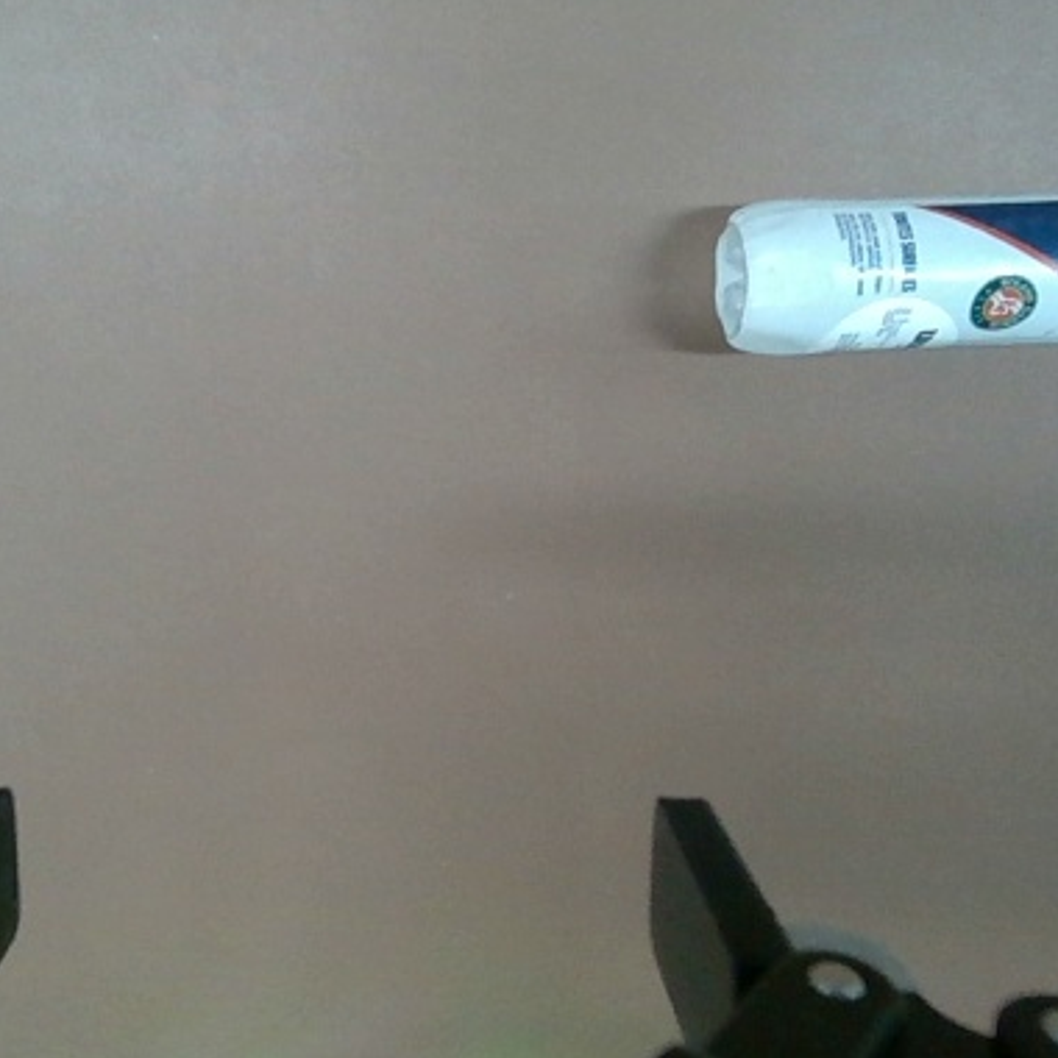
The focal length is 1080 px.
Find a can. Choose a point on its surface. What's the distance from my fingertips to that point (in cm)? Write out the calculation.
Where the fingertips would meet: at (336, 859), depth ≈ 16.4 cm
Can: at (970, 274), depth ≈ 49.3 cm
Ahead = object depth − fingertip depth = 49.3 − 16.4 = 32.9 cm
Right of the fingertips ≈ 27.1 cm
Down from the fingertips ≈ -14.4 cm
Straight-line distance = √(ahead² + right² + down²) = √(32.9² + 27.1² + (-14.4)²) = 45.0 cm
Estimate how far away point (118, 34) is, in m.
0.546
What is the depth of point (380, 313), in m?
0.573
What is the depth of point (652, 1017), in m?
0.658
